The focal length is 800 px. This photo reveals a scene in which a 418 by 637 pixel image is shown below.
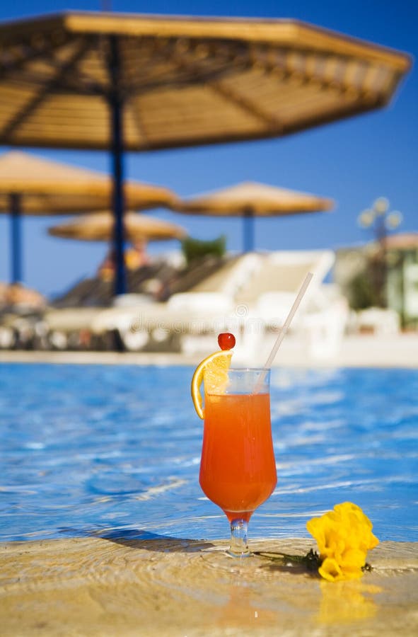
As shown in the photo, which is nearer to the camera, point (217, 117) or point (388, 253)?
point (217, 117)

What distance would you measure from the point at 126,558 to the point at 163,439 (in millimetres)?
2794

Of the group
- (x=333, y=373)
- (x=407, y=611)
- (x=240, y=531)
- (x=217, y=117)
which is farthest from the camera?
(x=217, y=117)

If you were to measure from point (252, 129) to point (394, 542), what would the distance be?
10903 mm

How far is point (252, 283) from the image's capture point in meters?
11.8

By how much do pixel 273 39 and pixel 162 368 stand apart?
11.8 ft

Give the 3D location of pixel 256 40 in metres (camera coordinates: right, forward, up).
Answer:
(0.50, 8.35, 2.91)

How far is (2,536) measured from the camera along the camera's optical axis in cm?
257

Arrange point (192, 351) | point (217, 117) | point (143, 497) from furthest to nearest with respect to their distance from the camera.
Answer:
point (217, 117), point (192, 351), point (143, 497)

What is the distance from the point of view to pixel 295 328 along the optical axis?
382 inches

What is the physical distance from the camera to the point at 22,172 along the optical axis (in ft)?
44.4

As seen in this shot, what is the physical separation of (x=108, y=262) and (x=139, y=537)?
16787mm

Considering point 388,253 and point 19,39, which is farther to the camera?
point 388,253

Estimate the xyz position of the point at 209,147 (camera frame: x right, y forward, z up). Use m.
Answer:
(0.00, 12.88, 2.76)

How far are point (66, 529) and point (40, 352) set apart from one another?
7.87 m

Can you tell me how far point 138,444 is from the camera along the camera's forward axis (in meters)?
4.50

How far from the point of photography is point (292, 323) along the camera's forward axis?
9.13 metres

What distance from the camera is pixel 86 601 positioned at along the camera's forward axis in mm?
1537

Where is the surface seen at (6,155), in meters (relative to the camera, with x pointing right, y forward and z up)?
(-3.74, 14.66, 3.00)

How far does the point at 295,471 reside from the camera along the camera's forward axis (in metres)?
3.73

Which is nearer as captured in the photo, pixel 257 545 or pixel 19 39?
pixel 257 545

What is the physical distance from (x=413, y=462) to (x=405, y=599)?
2.55 m

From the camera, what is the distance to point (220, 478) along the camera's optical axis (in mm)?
1754
